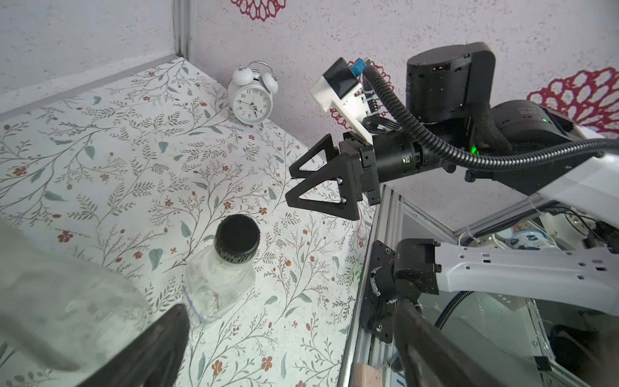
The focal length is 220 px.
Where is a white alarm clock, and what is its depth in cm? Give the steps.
Pixel: (252, 87)
Edge pixels: (228, 85), (272, 97)
Apparent size = sqrt((272 - 228)^2 + (97 - 85)^2) = 46 px
True size ≈ 10.6 cm
Distance from the camera = focal length * true size / apparent size = 220 * 10.6 / 46 = 50.7 cm
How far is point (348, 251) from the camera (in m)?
0.49
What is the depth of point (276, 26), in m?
0.54
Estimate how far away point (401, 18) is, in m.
0.44
